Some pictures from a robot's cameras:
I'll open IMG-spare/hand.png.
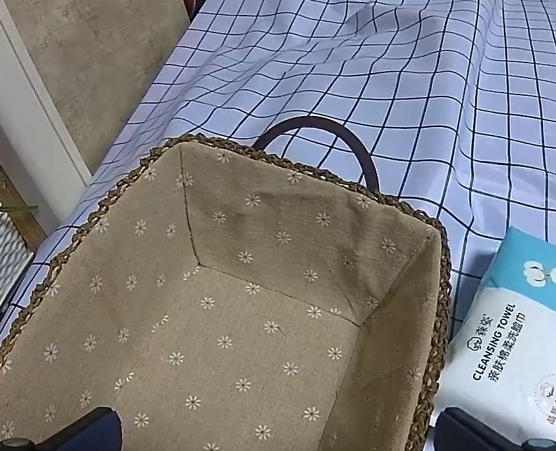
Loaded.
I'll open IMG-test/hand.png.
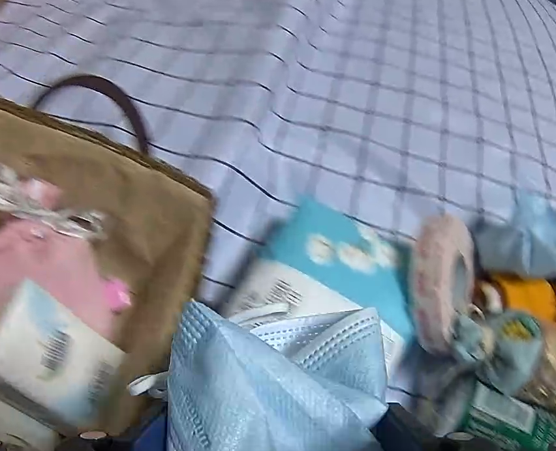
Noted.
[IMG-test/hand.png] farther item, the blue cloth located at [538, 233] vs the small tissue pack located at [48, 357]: the blue cloth
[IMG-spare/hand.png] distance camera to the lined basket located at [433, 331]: 234 millimetres
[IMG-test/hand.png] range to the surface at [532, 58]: 541 millimetres
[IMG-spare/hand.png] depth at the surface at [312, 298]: 334 millimetres
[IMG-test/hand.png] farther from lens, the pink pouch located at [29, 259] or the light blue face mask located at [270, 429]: the pink pouch
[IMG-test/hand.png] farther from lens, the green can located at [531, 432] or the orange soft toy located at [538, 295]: the orange soft toy
